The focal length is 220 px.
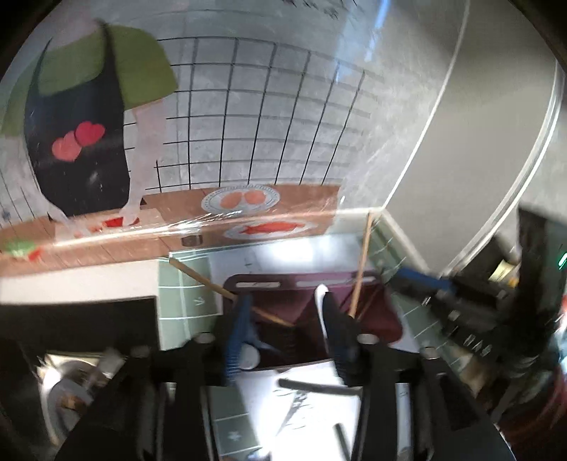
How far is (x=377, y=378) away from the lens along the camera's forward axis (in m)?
0.06

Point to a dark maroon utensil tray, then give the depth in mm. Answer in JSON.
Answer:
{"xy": [382, 318], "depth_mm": 233}

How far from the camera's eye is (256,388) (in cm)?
22.5

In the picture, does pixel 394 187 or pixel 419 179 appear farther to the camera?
pixel 394 187

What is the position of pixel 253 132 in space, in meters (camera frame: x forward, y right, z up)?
(0.237, -0.037, 0.128)

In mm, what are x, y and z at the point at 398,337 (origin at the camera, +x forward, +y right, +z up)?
(201, 127, -109)

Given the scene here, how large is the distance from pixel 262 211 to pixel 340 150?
0.508 feet

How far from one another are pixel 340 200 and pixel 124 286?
1.298 feet

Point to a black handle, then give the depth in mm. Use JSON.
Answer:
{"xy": [312, 386], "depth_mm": 238}

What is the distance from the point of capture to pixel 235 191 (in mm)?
296

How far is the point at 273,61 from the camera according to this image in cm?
17.5

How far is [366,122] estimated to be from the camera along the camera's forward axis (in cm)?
27.1

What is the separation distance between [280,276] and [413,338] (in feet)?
0.93

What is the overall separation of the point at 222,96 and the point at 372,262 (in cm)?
38.7

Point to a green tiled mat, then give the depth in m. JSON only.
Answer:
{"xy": [187, 294], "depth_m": 0.287}

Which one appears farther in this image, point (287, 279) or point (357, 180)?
point (357, 180)

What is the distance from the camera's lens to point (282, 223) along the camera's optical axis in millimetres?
362

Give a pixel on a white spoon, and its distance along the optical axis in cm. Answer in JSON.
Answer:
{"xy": [248, 357], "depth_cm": 15.2}

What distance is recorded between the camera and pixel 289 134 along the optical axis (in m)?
0.26

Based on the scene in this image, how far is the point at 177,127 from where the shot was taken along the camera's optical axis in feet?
0.65

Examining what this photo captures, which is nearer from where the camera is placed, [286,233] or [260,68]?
[260,68]
